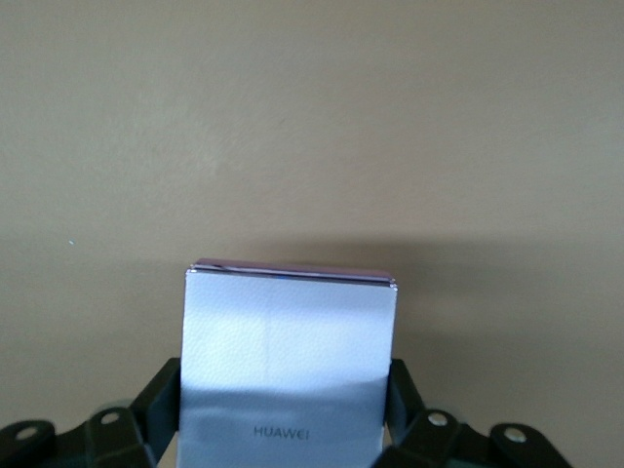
Work out how far the phone @ (291, 366) is from the camera's viewpoint. (Unit: m)
0.133
Need depth of the spot at pixel (188, 246) from the camera. (Unit: m)
0.206
Is the camera more than 0.4 metres away from the spot at pixel (124, 375)? Answer yes or no.
No
How far does the spot at pixel (452, 346) lie from the point of view of this shot, in m?
0.213
Next: the spot at pixel (234, 22) or the spot at pixel (280, 406), which is closer to the camera?
spot at pixel (280, 406)
The spot at pixel (608, 368) — depth, in m?
0.215
How far back from the lens is the spot at pixel (430, 67), in m?
0.200
Estimate how far the phone @ (291, 366) lies from the spot at pixel (188, 246) in the physical scene. (Unit: m)
0.103
